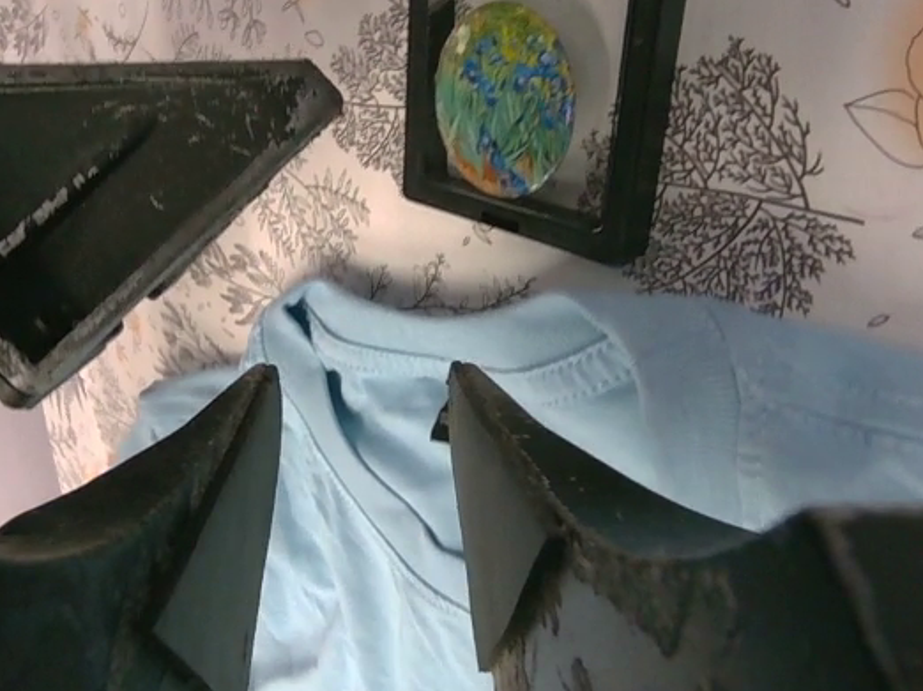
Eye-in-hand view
> From the wrist camera, does the clothing show up left or right of the gripper?
right
